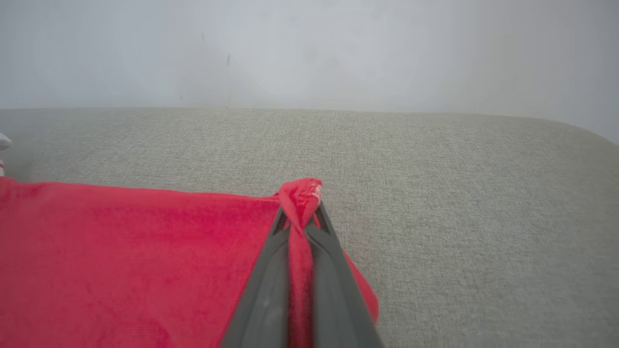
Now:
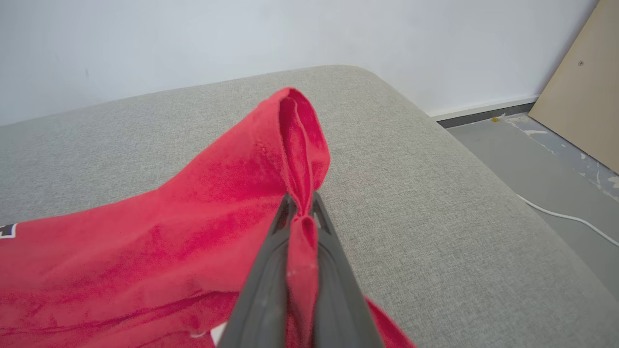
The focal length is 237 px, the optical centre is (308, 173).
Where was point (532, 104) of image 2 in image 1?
out of view
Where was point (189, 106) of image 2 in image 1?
[351, 165]
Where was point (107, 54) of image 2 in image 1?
[236, 47]
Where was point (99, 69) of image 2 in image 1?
[223, 61]
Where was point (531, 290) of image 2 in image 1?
out of view
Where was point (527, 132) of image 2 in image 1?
out of view
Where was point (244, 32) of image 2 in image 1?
[402, 53]
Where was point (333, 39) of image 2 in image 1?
[508, 83]
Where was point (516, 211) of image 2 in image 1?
out of view
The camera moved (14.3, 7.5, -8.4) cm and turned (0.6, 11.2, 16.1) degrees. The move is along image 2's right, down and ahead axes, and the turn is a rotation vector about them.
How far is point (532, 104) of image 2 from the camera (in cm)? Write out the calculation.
Same point in image 1: out of view, so can't triangulate
Depth: about 87.0 cm
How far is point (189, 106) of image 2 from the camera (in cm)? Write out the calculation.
Same point in image 1: (351, 165)
Lens distortion: small
Without the rotation = (351, 165) rotated by (-0.6, -11.2, -16.1) degrees = (301, 163)
Disparity in x = 301 - 189 = 112 px
Pixels from centre = 301 - 308 = -7 px
Depth = (focal length * move right - pixels from centre * move ahead) / disparity = (237 * 14.3 - (-7) * (-8.4)) / 112 = (3389.1 - 58.8) / 112 = 3330.3 / 112 = 29.7 cm
